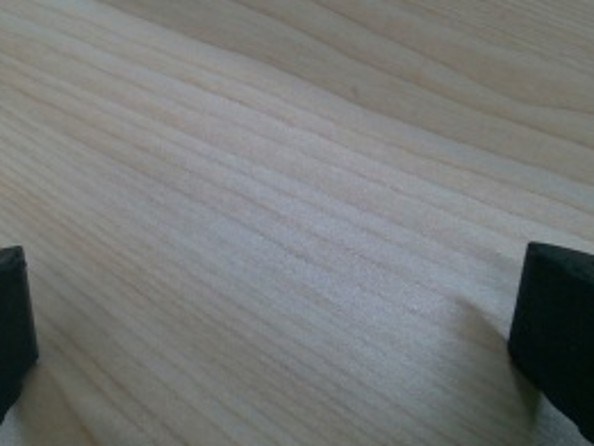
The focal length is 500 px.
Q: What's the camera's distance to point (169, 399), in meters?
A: 0.091 meters
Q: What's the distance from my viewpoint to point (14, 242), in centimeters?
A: 10.0 centimeters
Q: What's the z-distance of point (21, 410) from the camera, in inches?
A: 3.4 inches
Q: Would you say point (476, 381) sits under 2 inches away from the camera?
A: No
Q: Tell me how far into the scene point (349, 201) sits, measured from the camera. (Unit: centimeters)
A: 11.6 centimeters
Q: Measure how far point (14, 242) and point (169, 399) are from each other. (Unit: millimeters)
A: 48 millimeters
